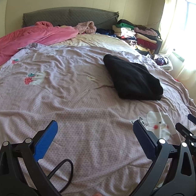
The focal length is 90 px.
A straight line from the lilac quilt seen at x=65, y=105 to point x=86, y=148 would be 11.8 cm long.
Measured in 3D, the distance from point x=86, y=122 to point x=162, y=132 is 21.6 cm.
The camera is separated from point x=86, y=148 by 16.1 cm.
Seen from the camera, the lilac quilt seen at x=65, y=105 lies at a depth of 22.3 cm.
